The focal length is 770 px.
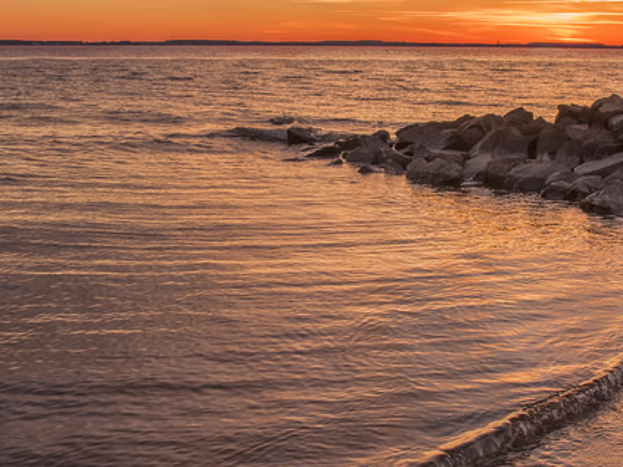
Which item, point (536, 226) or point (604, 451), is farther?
point (536, 226)

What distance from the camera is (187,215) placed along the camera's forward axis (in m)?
14.4

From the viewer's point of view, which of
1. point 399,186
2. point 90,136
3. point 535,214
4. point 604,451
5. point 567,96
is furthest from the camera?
point 567,96

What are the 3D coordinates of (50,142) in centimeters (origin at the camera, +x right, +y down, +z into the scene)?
(-812, -300, 2606)

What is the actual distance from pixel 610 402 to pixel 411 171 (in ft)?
44.3

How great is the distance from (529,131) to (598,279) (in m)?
11.9

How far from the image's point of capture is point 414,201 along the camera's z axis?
53.4ft

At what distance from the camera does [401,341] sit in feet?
25.6

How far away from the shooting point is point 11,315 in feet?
29.5

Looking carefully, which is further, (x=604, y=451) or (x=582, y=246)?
(x=582, y=246)

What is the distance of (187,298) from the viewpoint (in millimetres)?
9394

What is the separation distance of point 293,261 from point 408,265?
161cm

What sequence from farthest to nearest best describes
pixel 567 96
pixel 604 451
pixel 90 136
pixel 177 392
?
pixel 567 96, pixel 90 136, pixel 177 392, pixel 604 451

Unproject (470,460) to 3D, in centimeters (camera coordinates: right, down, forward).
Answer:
(116, 163, 557)

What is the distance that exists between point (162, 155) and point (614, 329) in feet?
58.7

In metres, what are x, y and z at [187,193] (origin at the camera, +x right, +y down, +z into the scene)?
(-2.52, -0.88, 16.89)

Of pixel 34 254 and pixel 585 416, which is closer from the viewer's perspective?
pixel 585 416

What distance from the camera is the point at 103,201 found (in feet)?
51.9

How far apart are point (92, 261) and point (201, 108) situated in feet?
105

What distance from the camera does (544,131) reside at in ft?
66.1

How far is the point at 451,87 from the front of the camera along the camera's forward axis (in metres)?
61.2

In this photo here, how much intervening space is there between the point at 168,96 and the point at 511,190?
37.3 metres

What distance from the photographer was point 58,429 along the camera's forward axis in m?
6.34
